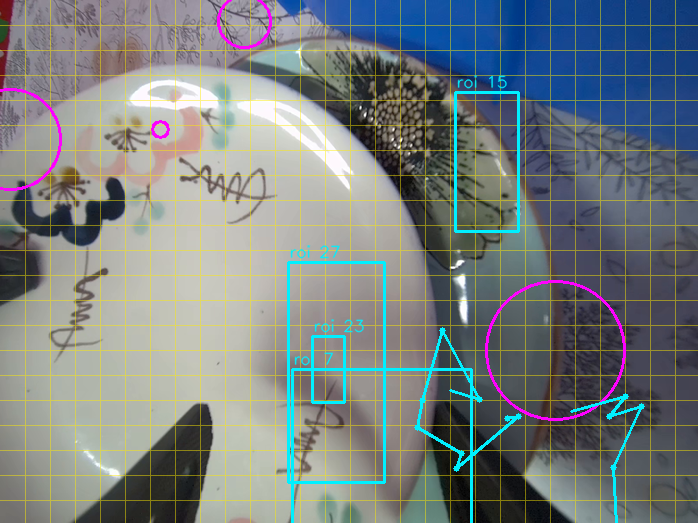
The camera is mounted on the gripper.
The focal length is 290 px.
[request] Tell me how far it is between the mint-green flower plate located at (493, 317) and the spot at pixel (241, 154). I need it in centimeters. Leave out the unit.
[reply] 10.7
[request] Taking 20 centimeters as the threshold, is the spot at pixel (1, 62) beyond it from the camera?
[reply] yes
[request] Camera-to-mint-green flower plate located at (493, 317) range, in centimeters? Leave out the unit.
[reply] 9.8
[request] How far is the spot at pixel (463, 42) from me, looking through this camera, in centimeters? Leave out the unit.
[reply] 9.3
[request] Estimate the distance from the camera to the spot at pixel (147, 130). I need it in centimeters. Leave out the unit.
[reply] 11.5
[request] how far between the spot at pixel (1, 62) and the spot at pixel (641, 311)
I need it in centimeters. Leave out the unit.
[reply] 63.8
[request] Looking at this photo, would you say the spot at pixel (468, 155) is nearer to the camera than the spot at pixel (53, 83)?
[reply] yes
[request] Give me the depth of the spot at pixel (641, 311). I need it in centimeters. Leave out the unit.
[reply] 10.4
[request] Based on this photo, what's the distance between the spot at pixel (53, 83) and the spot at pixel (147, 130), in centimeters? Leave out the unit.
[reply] 26.8
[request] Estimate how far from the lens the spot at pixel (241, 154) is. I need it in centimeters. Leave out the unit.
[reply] 11.5
